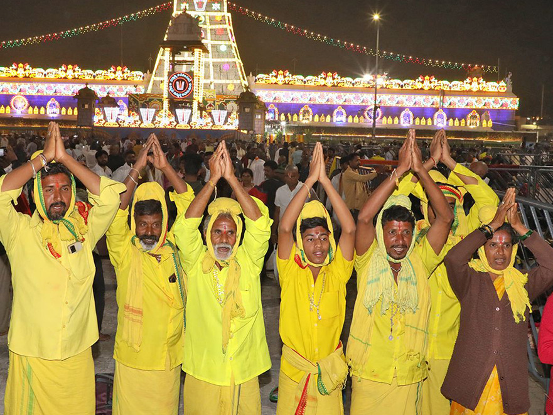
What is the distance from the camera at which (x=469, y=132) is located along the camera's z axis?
48.6 m

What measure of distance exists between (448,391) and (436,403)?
27 centimetres

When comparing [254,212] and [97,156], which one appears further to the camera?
[97,156]

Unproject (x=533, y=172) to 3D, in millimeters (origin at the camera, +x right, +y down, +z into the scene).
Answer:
(4768, -657, 11204)

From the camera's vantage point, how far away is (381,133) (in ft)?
159

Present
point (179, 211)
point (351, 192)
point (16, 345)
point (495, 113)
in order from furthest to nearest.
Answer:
point (495, 113), point (351, 192), point (179, 211), point (16, 345)

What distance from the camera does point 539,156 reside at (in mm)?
18527

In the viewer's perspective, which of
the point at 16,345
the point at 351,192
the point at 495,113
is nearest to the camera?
the point at 16,345

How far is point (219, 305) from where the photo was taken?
10.2 feet

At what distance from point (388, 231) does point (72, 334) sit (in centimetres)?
175

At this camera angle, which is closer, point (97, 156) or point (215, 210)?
point (215, 210)

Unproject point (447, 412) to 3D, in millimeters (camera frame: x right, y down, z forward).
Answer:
(982, 1175, 3444)

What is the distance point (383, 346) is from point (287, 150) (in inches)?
579

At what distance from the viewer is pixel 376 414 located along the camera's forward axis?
10.3ft

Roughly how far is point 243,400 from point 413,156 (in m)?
1.62

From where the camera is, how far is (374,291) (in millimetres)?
3138

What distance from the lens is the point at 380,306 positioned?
3198mm

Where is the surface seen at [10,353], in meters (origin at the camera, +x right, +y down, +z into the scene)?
(-1.36, 0.74, 2.94)

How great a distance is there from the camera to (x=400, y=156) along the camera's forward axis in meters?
3.51

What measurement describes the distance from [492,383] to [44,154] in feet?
8.61

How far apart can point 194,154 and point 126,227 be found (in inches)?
139

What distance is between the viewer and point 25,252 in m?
2.97

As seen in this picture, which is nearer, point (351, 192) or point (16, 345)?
point (16, 345)
